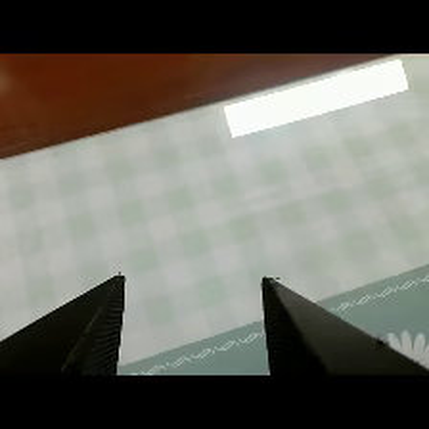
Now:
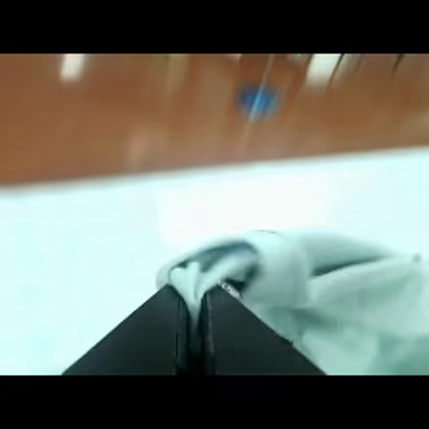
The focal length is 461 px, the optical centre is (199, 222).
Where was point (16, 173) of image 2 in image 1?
[53, 139]
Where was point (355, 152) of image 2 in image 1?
out of view
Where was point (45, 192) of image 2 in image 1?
[86, 158]
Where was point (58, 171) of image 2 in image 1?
[98, 129]
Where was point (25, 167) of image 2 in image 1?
[62, 130]
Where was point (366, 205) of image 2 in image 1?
out of view
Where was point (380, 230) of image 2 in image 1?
out of view
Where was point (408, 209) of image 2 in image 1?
out of view
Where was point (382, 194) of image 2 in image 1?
out of view
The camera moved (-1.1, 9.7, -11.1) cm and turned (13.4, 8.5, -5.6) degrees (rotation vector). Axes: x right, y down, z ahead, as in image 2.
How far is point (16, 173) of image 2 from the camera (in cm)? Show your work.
Match in image 1: (53, 139)
Lens distortion: small
With the camera's turn undone = (53, 139) rotated by (-13.4, -8.5, 5.6) degrees = (-19, 228)
Disparity in y = 228 - 173 = 55 px
Pixels from centre = 228 - 222 = 6 px
Depth = (focal length * move down - pixels from centre * move ahead) / disparity = (461 * 9.7 - 6 * (-11.1)) / 55 = (4471.7 - (-66.6)) / 55 = 4538.3 / 55 = 82.5 cm
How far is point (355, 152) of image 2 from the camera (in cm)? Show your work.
Match in image 1: out of view, so can't triangulate
Estimated depth ≈ 106.9 cm
